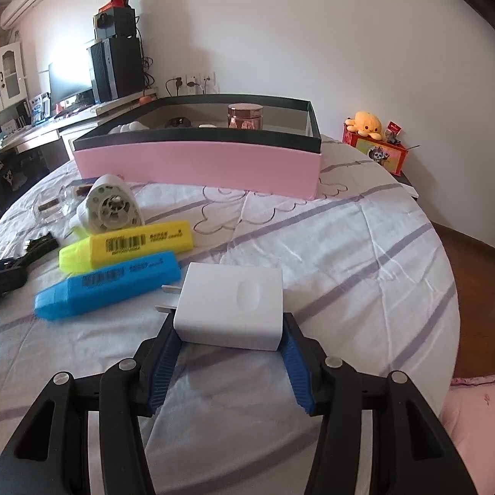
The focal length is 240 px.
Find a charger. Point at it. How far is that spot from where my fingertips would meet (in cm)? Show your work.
Where the fingertips would meet: pixel (230, 325), depth: about 12.9 cm
Charger: pixel (233, 305), depth: about 10.5 cm
Forward = object depth - fingertip depth = 10.5 - 12.9 = -2.4 cm
Right of the fingertips: about 0.1 cm
Down from the fingertips: about -1.7 cm
Distance = sqrt(forward^2 + right^2 + down^2) = sqrt((-2.4)^2 + 0.1^2 + (-1.7)^2) = 2.9 cm
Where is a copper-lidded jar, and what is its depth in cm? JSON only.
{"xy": [245, 116], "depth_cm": 24.9}
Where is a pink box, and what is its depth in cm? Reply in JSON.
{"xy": [202, 168], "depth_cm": 20.5}
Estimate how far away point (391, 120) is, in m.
0.88
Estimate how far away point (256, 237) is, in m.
0.16
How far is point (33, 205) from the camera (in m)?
0.22
